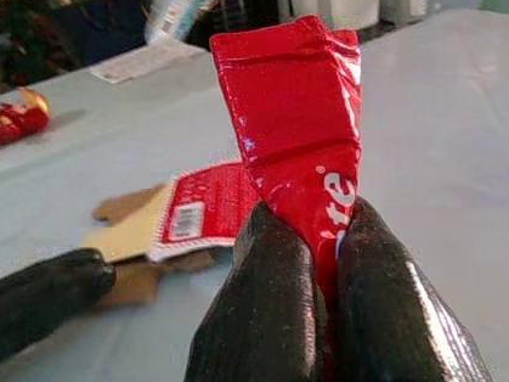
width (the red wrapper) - 2cm
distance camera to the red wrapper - 10cm
